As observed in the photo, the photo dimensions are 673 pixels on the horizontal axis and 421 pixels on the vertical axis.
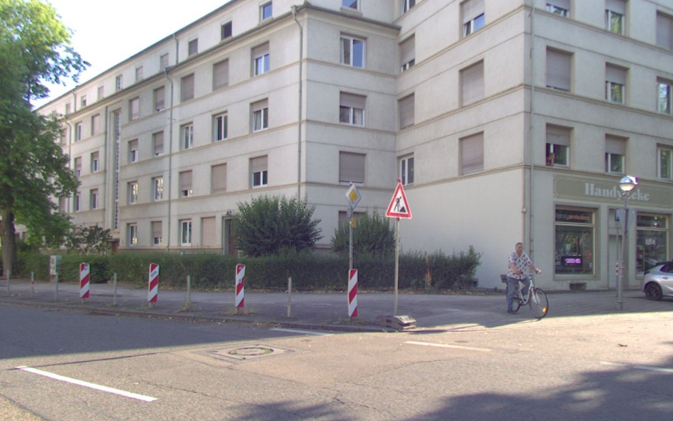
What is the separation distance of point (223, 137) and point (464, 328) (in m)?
23.6

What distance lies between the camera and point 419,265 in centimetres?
1866

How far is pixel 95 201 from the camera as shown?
4323cm

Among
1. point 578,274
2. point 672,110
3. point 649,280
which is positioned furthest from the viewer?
point 672,110

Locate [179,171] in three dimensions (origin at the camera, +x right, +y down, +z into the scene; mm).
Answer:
(-10158, -2401, 33995)

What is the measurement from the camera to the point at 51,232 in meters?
31.5

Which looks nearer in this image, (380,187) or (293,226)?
(293,226)

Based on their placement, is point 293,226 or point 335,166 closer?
point 293,226

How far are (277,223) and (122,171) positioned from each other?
75.2ft

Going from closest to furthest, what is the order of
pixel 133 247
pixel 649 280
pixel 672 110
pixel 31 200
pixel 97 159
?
pixel 649 280 < pixel 672 110 < pixel 31 200 < pixel 133 247 < pixel 97 159

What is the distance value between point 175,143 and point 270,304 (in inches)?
856

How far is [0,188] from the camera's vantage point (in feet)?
94.8

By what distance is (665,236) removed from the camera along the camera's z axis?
24.9m

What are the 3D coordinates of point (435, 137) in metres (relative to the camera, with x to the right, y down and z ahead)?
(4.72, -3.38, 25.06)

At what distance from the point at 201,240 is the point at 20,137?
10.9 metres

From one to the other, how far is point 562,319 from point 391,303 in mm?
4935

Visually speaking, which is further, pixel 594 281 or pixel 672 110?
pixel 672 110

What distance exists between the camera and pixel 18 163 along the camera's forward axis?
94.3 ft

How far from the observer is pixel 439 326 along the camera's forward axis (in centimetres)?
1101

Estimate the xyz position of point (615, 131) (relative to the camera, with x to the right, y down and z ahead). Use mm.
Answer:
(11994, -3302, 22591)

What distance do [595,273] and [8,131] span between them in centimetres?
2986

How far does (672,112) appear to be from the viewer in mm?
24881

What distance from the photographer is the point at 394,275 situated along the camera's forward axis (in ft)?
61.1
